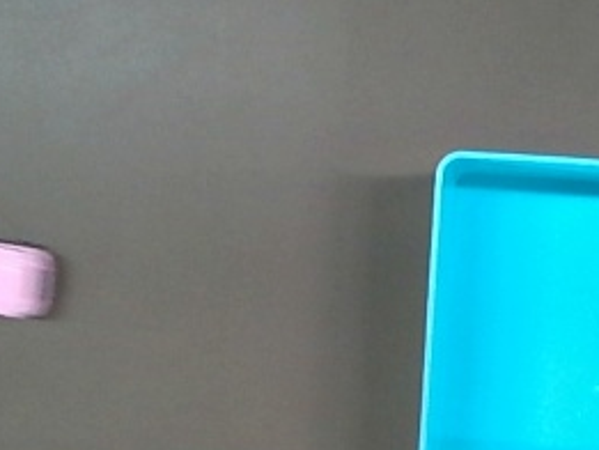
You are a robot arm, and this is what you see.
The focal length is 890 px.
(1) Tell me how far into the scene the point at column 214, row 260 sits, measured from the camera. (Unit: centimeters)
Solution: Maybe 65.0 cm.
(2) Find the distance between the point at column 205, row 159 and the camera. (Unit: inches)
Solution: Somewhere near 25.5 in.
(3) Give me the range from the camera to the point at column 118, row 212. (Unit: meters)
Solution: 0.662 m or so.
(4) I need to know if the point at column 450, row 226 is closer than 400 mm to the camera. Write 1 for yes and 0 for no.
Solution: 0
